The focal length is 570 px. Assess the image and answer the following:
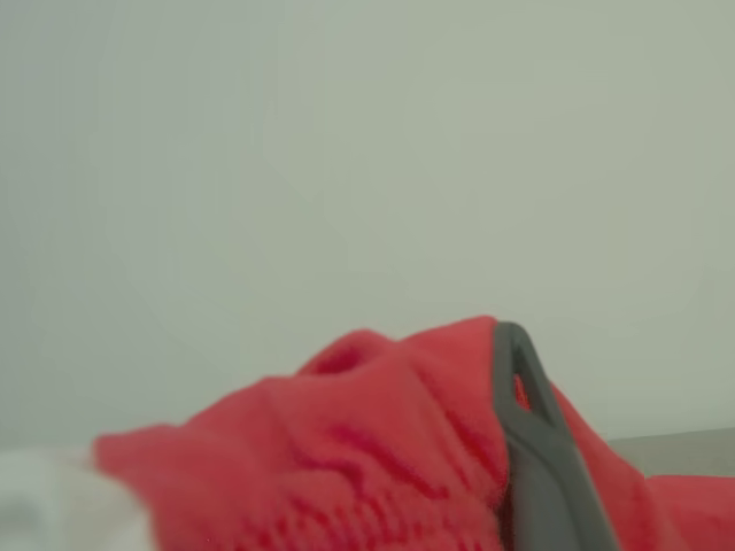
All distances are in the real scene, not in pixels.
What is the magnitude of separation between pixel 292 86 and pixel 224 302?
220 mm

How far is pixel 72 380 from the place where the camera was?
0.639m

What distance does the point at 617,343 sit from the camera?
57.2 cm

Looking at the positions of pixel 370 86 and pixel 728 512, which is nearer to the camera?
pixel 728 512

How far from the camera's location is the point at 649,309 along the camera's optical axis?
561 millimetres

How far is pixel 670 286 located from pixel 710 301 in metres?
0.050

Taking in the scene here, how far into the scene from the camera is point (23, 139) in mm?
583

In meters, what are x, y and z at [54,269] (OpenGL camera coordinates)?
(-0.301, 0.005, -0.610)

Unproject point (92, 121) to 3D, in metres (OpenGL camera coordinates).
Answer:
(-0.245, 0.140, -0.573)

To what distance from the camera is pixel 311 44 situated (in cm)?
53.8

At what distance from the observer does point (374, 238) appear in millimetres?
573

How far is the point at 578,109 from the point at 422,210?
178 mm

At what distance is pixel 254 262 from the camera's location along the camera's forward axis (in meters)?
0.589

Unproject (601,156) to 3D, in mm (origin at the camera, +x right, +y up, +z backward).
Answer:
(231, 118, -533)

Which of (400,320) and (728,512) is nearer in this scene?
(728,512)

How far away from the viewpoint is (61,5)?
1.808 feet

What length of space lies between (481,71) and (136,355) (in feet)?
1.471

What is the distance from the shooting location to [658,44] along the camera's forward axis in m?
0.507

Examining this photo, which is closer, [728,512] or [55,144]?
[728,512]

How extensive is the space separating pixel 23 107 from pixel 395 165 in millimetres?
342

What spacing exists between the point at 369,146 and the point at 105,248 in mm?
278
